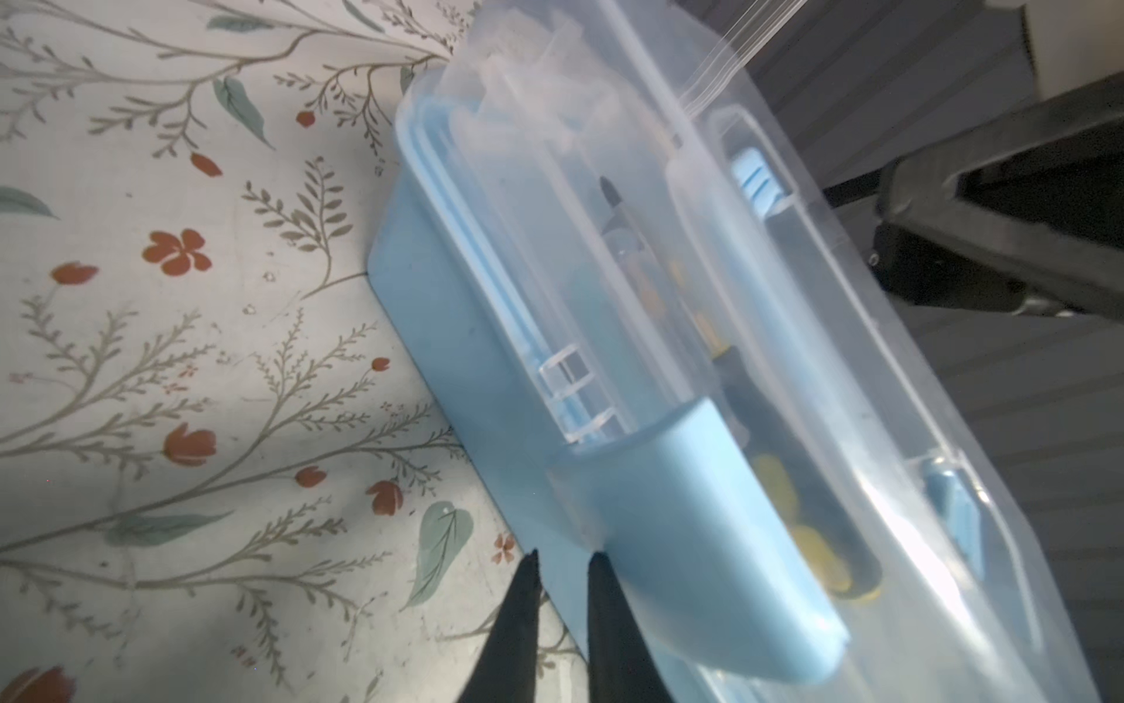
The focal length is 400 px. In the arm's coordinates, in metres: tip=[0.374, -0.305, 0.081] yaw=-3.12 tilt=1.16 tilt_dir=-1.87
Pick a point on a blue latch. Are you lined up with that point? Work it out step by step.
Blue latch: at (701, 549)
Spot straight below the gripper: (559, 580)
Gap right in the image ≈ 0.004 m
Gap up in the image ≈ 0.002 m
Image right, in the arm's axes = (cos(yaw), sin(yaw)) = (cos(-3.12), sin(-3.12)) = (-1.000, -0.022)
Image up, in the arm's axes = (-sin(yaw), cos(yaw)) = (0.022, -1.000)
Move = gap right × image right + gap up × image up = 0.004 × (-1.000, -0.022) + 0.002 × (0.022, -1.000) = (-0.004, -0.002) m
Goal = tip + move = (0.374, -0.305) + (-0.004, -0.002) = (0.370, -0.307) m
Distance to move = √((-0.004)² + (-0.002)²) = 0.004 m
Lined up (within 0.02 m)? 0.004 < 0.02, so yes
